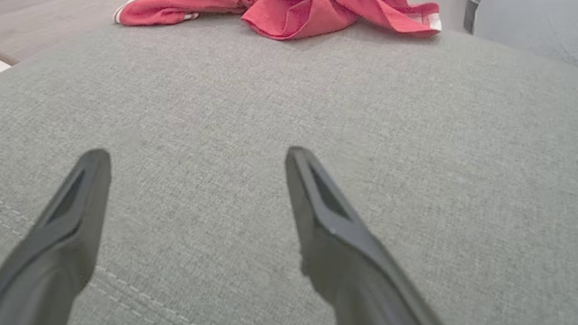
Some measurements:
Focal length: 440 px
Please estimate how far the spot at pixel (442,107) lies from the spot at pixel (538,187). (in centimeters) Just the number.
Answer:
8.0
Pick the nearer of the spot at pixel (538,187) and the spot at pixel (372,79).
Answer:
spot at pixel (538,187)
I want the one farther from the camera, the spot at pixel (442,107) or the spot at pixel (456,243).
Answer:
spot at pixel (442,107)
